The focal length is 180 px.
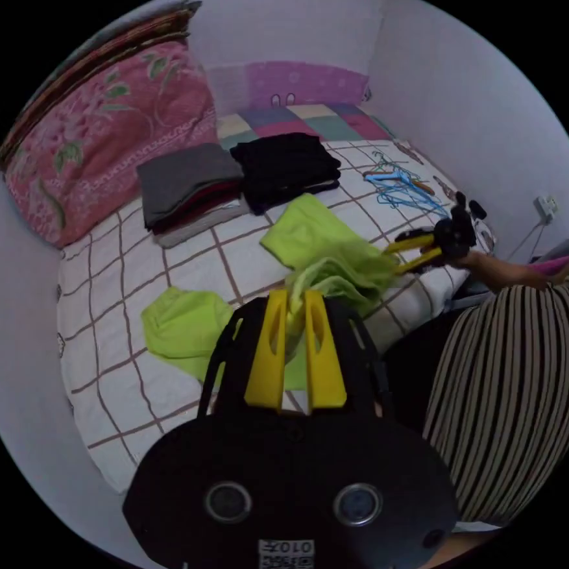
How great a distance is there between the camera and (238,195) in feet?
1.730

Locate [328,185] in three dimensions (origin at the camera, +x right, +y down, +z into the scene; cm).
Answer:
(16.7, -38.2, 63.2)

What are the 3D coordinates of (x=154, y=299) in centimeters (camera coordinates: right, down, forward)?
(-38.3, 3.9, 45.4)

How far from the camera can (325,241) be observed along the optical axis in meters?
0.520

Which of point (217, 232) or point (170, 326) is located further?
point (217, 232)

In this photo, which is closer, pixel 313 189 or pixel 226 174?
pixel 226 174

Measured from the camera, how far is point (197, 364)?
1.241ft

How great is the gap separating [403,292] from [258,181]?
56.8 cm

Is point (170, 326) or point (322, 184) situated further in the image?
point (322, 184)

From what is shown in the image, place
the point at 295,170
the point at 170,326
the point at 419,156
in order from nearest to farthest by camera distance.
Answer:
1. the point at 170,326
2. the point at 295,170
3. the point at 419,156

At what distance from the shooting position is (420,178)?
80.1 centimetres

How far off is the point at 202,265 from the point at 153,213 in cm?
20.9

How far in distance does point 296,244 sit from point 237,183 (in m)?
0.247

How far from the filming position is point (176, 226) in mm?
471

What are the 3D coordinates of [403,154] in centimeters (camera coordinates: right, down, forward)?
(82.2, -92.1, 91.0)

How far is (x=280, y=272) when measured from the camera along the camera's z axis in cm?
50.5

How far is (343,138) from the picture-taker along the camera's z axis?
87.9cm

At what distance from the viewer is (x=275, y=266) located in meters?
0.512

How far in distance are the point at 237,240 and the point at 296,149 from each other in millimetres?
401

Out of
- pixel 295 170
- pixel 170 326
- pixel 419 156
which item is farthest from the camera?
pixel 419 156

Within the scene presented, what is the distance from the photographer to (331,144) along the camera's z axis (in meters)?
0.839

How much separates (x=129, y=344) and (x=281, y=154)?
77.2 cm

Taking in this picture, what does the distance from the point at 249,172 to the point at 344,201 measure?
1.201ft
